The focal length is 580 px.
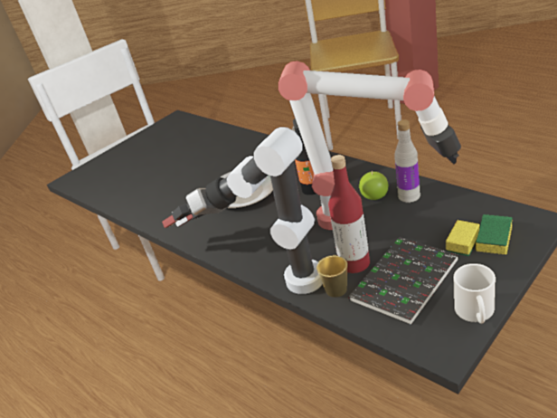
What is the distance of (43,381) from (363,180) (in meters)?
1.42

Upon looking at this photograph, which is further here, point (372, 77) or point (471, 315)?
point (372, 77)

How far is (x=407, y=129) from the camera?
145.8cm

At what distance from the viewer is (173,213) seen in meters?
1.47

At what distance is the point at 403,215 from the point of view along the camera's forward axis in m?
1.52

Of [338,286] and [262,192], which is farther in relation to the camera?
[262,192]

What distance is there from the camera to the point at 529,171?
2593mm

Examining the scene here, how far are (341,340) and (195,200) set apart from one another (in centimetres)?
87.6

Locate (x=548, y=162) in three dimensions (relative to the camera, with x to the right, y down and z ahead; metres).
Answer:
(1.269, -0.220, 2.620)

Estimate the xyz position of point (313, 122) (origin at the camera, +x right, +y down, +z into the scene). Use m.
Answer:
(0.084, -0.206, 1.377)

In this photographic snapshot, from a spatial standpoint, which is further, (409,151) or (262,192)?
(262,192)

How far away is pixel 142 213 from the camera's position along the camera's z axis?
179.5 centimetres

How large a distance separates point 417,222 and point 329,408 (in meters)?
0.70

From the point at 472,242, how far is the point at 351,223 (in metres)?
0.31

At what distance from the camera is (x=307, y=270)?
1344mm

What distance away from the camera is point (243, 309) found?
2.25m

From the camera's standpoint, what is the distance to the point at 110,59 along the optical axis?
2.46m
